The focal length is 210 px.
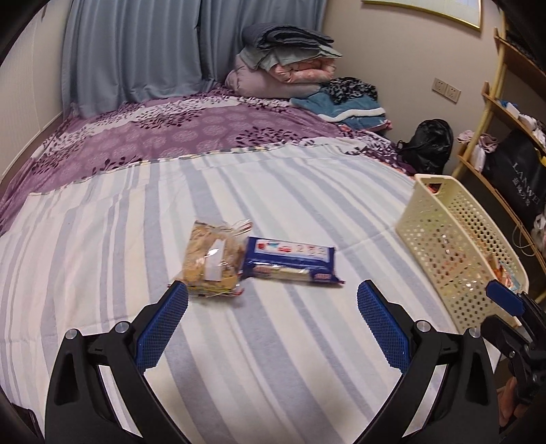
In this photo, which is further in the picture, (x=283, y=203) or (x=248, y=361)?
(x=283, y=203)

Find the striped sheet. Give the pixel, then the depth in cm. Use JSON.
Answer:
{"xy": [273, 359], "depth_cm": 17.0}

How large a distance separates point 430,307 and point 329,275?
0.561ft

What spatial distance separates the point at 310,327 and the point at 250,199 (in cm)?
21.7

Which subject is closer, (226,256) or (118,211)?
(226,256)

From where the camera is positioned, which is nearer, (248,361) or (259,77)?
(248,361)

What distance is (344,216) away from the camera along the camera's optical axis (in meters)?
0.330

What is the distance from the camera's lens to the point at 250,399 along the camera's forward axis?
139 millimetres

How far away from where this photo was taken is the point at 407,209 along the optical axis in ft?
0.935

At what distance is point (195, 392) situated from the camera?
13.4cm

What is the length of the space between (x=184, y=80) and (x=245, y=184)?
3.822 ft

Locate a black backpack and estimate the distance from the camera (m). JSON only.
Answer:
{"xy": [428, 145], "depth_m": 0.717}

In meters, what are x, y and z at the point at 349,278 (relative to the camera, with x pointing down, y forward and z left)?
(0.069, 0.245, -0.099)

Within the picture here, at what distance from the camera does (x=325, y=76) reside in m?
1.078

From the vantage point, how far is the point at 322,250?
0.809ft

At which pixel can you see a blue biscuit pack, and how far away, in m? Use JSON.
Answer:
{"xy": [290, 261], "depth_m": 0.229}

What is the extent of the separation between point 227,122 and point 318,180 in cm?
58.3

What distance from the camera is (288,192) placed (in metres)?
0.364

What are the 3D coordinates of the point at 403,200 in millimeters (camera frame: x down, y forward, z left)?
(-50, 392, -289)

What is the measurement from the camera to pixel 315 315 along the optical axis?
207 mm
